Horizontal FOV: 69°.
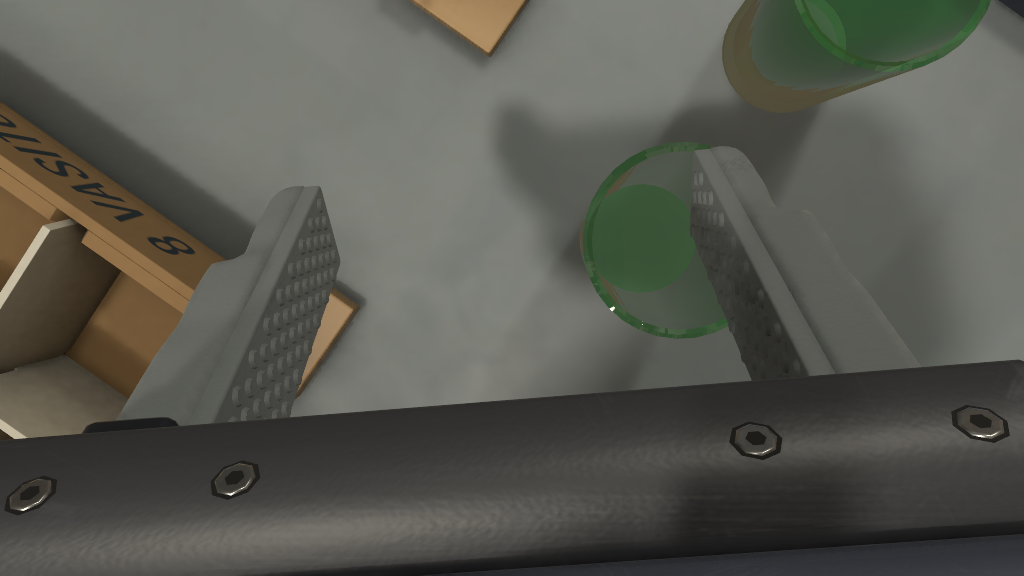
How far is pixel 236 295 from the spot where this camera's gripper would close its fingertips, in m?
0.063

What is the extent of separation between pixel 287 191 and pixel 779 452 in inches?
4.65

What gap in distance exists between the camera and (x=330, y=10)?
0.297 metres

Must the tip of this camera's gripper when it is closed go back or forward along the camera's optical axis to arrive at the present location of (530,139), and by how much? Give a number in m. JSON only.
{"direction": "forward", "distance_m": 0.134}

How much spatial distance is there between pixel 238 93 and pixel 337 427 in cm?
25.9

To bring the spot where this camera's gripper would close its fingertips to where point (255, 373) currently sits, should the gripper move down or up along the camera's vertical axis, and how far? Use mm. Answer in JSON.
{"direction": "down", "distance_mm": 31}

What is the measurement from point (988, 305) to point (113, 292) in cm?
35.1

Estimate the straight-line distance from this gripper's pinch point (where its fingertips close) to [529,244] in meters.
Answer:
0.138

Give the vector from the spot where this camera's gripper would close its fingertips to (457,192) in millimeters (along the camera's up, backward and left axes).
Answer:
(21, -137, 21)

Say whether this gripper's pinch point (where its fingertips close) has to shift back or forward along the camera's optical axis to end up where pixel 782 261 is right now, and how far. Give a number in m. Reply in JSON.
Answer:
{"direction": "back", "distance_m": 0.046}

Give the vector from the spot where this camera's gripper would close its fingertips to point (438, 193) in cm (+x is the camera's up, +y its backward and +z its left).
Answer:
(2.1, -13.7, 2.9)

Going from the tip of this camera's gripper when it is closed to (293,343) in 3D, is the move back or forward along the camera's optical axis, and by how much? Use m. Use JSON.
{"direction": "back", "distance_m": 0.029}

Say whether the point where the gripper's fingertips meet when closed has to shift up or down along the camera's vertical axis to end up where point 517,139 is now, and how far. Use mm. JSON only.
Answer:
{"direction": "up", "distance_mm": 42}

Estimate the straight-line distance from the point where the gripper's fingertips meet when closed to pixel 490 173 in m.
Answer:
0.139

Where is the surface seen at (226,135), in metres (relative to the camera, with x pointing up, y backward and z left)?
(0.062, -0.302, 0.116)

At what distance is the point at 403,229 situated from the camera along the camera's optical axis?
0.991 feet

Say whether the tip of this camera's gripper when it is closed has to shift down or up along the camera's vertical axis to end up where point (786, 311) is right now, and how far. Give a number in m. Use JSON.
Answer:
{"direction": "down", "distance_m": 0.021}

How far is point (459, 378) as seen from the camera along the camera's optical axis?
30.6 centimetres

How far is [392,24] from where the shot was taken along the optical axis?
0.296 meters

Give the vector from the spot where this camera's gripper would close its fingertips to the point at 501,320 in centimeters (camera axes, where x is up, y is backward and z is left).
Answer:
(-3.1, -14.0, 0.4)
